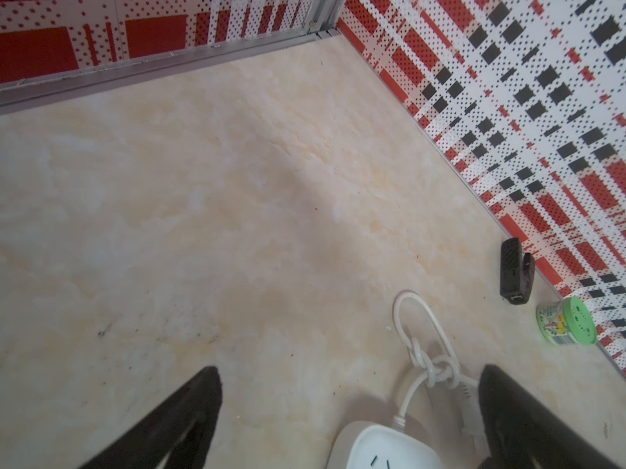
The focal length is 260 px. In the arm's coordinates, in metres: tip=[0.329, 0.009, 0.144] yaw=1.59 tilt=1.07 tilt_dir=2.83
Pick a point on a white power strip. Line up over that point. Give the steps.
White power strip: pixel (368, 445)
Going straight down, the gripper lands at: (252, 388)
Offset right in the image ~ 0.083 m
Offset up in the image ~ -0.036 m
Image right, in the arm's axes = (cos(yaw), sin(yaw)) = (cos(1.59), sin(1.59)) = (-0.019, 1.000)
Image up, in the arm's axes = (-sin(yaw), cos(yaw)) = (-1.000, -0.019)
Move = offset right * image right + offset up * image up = 0.083 * (-0.019, 1.000) + (-0.036) * (-1.000, -0.019) = (0.034, 0.084) m
New position = tip + move = (0.329, 0.009) + (0.034, 0.084) = (0.363, 0.093) m
Length of the move = sqrt(0.034**2 + 0.084**2) = 0.091 m
Already lined up (within 0.02 m)? 0.091 >= 0.02, so no
